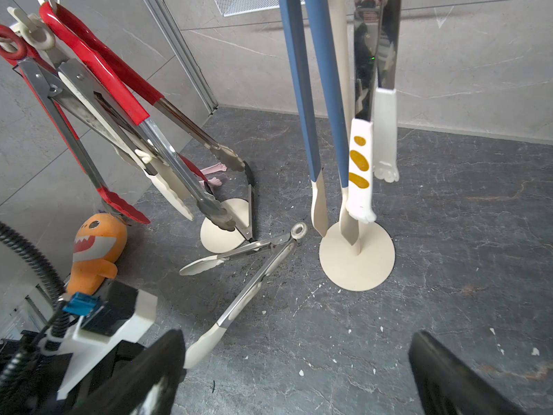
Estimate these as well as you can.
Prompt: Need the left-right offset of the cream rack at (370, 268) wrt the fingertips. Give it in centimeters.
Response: About 12.4 centimeters right, I think.

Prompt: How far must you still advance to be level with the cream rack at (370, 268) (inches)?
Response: Around 10.6 inches forward.

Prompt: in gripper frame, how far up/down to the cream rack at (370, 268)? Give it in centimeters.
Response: The gripper should go 19.1 centimeters down.

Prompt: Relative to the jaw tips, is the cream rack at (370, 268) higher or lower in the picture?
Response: In the picture, the cream rack at (370, 268) appears higher than the jaw tips.

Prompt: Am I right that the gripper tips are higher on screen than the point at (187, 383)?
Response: Yes.

